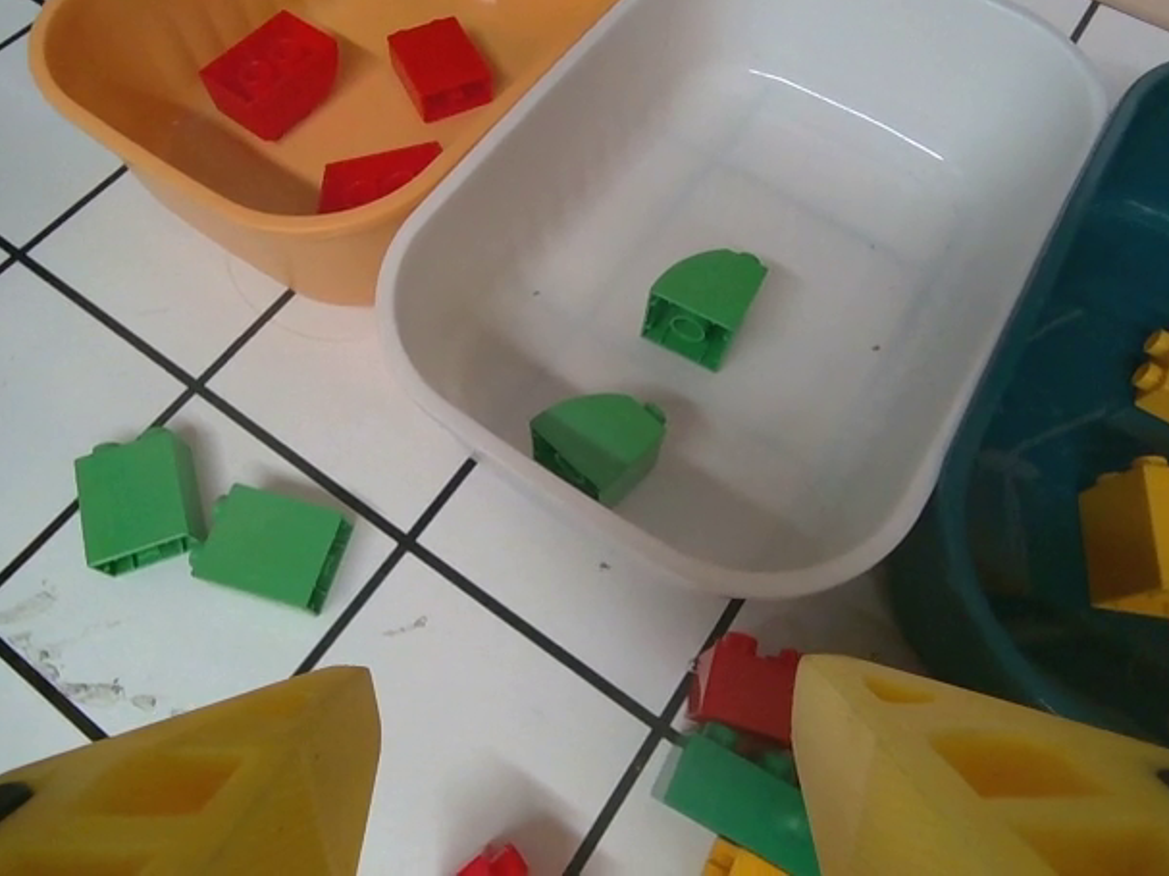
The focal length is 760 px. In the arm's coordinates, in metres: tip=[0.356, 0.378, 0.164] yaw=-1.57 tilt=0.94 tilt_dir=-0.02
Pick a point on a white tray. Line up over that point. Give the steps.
White tray: pixel (856, 164)
Spot straight below the gripper: (568, 768)
Offset right in the picture ≈ 0.123 m
Offset up in the picture ≈ 0.227 m
Picture right, in the arm's axes = (cos(yaw), sin(yaw)) = (cos(-1.57), sin(-1.57)) = (0.001, -1.000)
Picture up, in the arm's axes = (-sin(yaw), cos(yaw)) = (1.000, 0.001)
Move = offset right · picture right + offset up · picture up = 0.123 · (0.001, -1.000) + 0.227 · (1.000, 0.001) = (0.227, -0.123) m
New position = tip + move = (0.356, 0.378) + (0.227, -0.123) = (0.583, 0.255) m
Length of the move = √(0.227² + (-0.123)²) = 0.258 m
Lined up already (within 0.02 m)? 0.258 ≥ 0.02, so no
